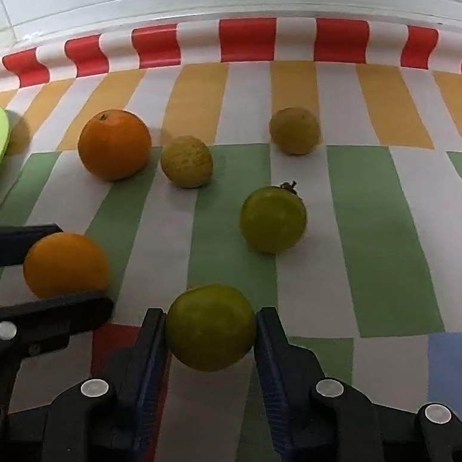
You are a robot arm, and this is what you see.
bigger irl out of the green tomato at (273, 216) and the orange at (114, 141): the orange
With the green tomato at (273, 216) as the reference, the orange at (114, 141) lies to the left in the picture.
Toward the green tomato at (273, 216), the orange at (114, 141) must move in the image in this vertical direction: down.
